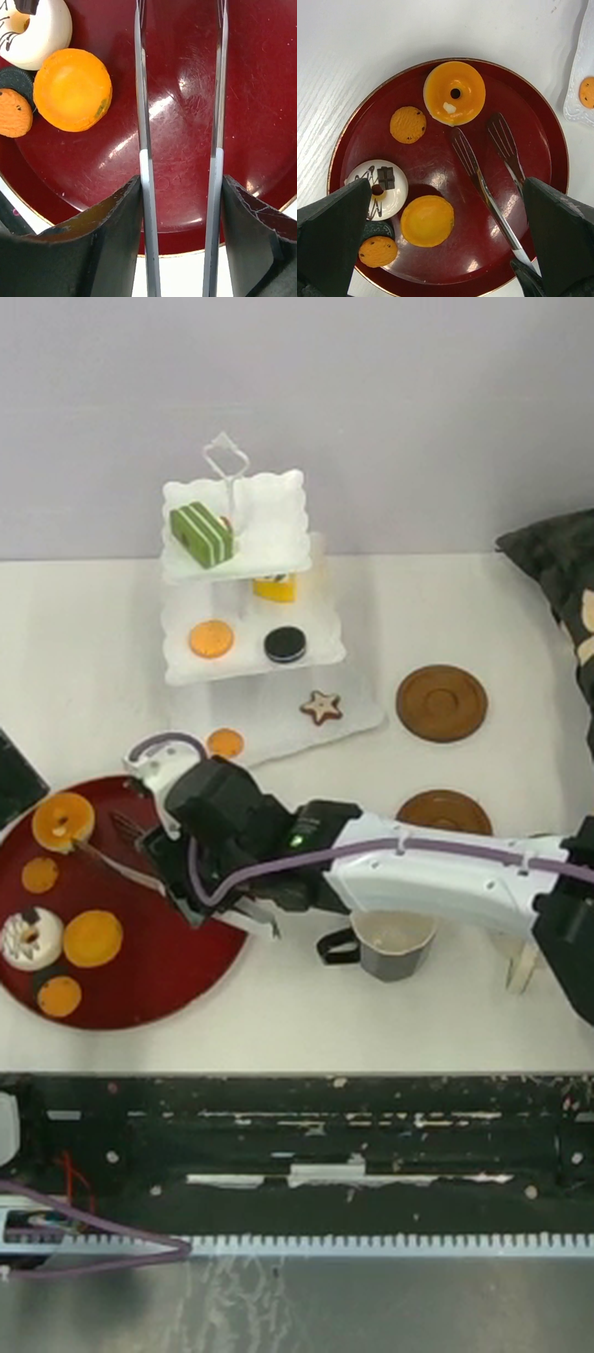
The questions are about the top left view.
How much do the fingers need to go left or right to get in line with the dark sandwich biscuit at pixel (16,79)?
(A) left 13.8 cm (B) right 13.8 cm

(A)

Along the line the hand is pointing, how far ahead of the fingertips does the dark sandwich biscuit at pixel (16,79) lie?
(A) 21.9 cm (B) 10.3 cm (C) 4.9 cm

(B)

